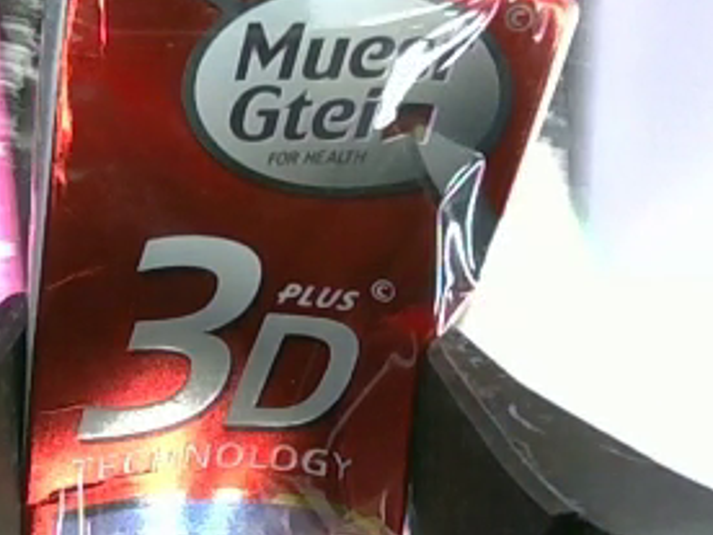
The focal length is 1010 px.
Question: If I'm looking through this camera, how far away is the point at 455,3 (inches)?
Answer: 4.4

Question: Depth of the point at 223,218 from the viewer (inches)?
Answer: 4.6

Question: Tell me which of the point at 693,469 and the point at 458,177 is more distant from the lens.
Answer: point at 693,469

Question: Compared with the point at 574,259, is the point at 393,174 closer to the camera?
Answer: Yes

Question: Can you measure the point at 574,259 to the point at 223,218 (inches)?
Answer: 27.2

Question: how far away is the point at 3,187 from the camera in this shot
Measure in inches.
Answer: 11.3

